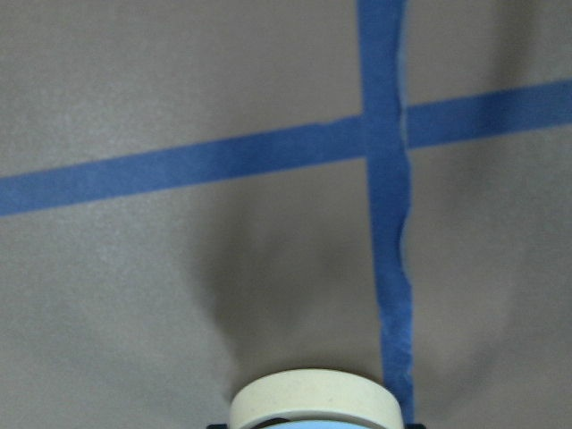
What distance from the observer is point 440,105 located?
0.097 meters

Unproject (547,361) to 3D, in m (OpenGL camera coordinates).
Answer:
(0.094, -0.052, -0.149)

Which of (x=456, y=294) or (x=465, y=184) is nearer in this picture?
(x=465, y=184)

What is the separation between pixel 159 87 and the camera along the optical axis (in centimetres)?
9.5

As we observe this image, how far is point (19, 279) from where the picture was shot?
13.0 centimetres

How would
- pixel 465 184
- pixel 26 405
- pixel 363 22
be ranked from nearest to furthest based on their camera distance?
pixel 363 22, pixel 465 184, pixel 26 405

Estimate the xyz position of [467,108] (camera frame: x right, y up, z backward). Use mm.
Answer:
(43, 25, -97)

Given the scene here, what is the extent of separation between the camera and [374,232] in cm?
11.8

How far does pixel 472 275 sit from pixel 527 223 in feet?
0.073

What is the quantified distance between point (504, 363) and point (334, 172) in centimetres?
10.3

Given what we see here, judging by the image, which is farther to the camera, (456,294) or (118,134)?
(456,294)

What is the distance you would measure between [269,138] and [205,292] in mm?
57

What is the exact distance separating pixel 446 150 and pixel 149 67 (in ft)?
0.240

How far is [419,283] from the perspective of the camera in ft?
0.423

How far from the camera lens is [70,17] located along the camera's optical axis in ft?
0.285

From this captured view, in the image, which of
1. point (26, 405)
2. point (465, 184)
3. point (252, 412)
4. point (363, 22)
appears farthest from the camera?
point (26, 405)

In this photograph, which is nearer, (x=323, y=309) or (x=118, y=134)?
(x=118, y=134)

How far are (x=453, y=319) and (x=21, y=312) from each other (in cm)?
14.5

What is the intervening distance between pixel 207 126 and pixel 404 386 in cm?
12.2

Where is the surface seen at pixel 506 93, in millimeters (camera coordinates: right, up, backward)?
(50, 28, -95)

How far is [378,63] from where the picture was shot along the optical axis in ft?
0.300

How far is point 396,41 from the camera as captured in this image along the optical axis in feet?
0.291

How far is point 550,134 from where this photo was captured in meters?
0.100
